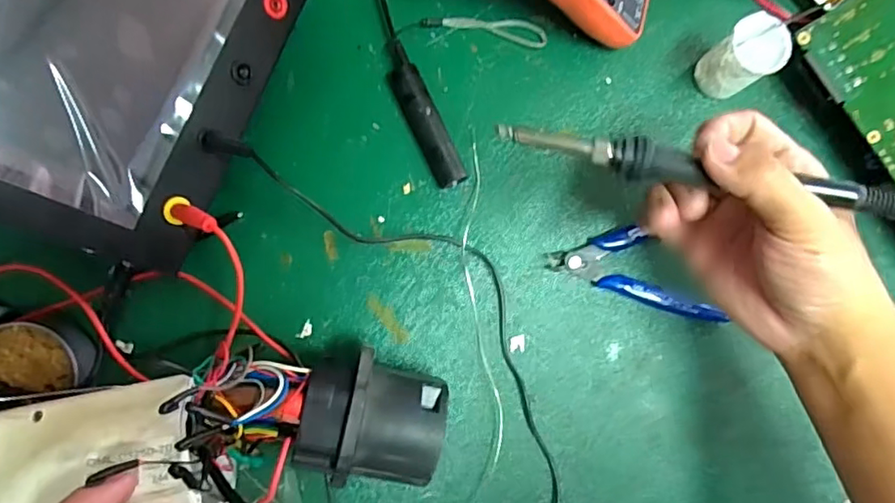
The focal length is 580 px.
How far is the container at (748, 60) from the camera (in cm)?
37.9
